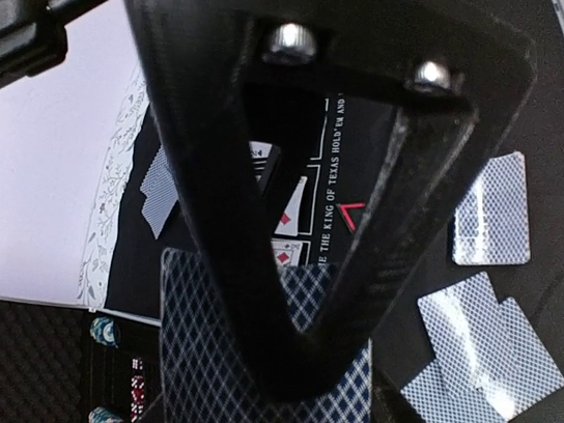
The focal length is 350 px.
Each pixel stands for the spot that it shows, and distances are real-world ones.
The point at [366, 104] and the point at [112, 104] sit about 51.6 cm from each other.
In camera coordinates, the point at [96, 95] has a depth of 58.6 cm.
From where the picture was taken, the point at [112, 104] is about 61.9 cm away.
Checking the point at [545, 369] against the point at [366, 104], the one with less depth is the point at [545, 369].
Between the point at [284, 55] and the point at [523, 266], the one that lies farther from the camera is the point at [523, 266].
